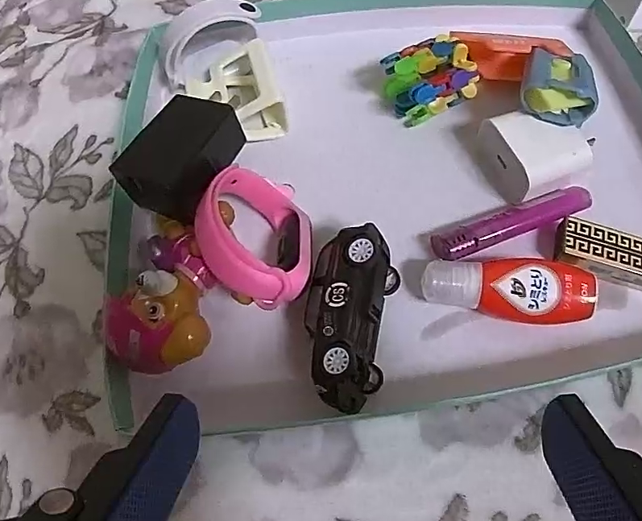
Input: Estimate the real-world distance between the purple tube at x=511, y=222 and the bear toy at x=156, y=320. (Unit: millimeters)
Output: Approx. 155 millimeters
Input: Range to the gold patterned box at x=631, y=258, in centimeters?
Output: Approx. 19.6 centimeters
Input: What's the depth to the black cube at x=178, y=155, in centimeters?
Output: Approx. 20.1 centimeters
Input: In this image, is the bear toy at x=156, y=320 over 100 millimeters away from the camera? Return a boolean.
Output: True
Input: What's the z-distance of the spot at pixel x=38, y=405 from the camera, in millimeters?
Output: Approx. 210 millimeters
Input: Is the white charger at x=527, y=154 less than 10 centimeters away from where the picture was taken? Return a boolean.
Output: False
